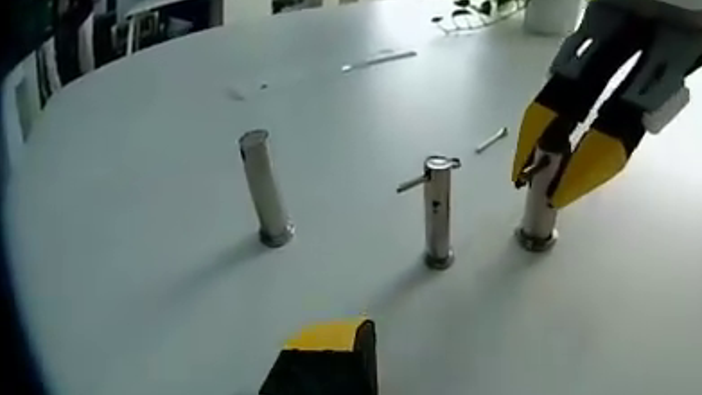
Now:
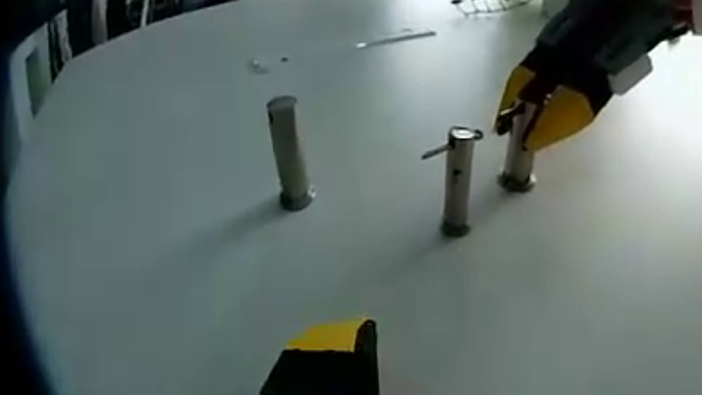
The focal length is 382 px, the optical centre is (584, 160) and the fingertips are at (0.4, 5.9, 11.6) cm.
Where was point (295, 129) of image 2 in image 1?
[269, 164]
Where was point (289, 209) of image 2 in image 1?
[269, 245]
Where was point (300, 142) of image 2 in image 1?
[275, 177]
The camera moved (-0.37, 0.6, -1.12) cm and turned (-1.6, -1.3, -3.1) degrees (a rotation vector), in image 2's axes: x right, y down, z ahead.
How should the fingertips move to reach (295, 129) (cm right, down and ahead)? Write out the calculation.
Match in image 1: (269, 164)
Lens distortion: too large to triangulate
Depth by eye ≈ 16.4 cm
Right of the camera ≈ -15.8 cm
Down from the camera ≈ -1.7 cm
Offset = (right, down, depth) − fingertips = (-15.8, -1.7, 16.4) − (0.4, 5.9, 11.6) = (-16.2, -7.6, 4.8) cm
Would the fingertips close on that exact spot? no
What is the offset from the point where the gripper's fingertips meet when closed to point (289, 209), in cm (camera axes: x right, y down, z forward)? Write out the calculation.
Match in image 1: (269, 245)
Lens distortion: too large to triangulate
Depth by eye ≈ 17.8 cm
Right of the camera ≈ -17.8 cm
Down from the camera ≈ 2.9 cm
Offset = (right, down, depth) − fingertips = (-17.8, 2.9, 17.8) − (0.4, 5.9, 11.6) = (-18.2, -3.0, 6.2) cm
Would the fingertips close on that exact spot? no
